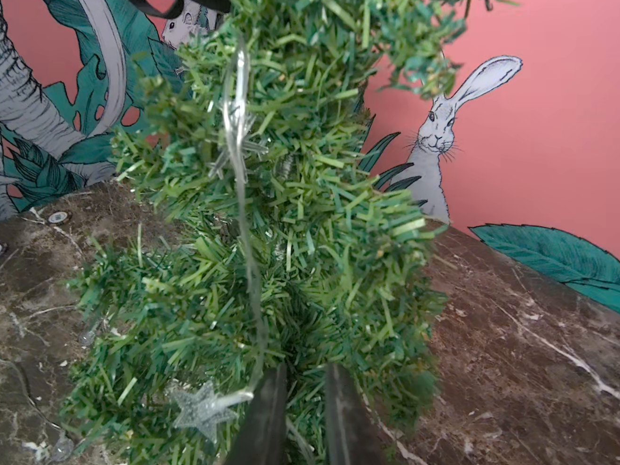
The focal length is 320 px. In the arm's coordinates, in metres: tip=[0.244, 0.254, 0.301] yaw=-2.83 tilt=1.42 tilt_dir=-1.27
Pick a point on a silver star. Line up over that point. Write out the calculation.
Silver star: pixel (215, 414)
Spot straight below the gripper: below the picture
Gap right in the picture ≈ -0.033 m
Gap up in the picture ≈ 0.015 m
Picture right, in the arm's axes = (cos(yaw), sin(yaw)) = (cos(-2.83), sin(-2.83)) = (-0.952, -0.307)
Picture up, in the arm's axes = (-sin(yaw), cos(yaw)) = (0.307, -0.952)
Move = gap right × picture right + gap up × picture up = -0.033 × (-0.952, -0.307) + 0.015 × (0.307, -0.952) = (0.036, -0.004) m
Target = tip + move = (0.244, 0.254) + (0.036, -0.004) = (0.280, 0.250) m
Length of the move = √(0.036² + (-0.004)²) = 0.036 m
Lined up before moving (within 0.02 m)? 0.036 ≥ 0.02, so no
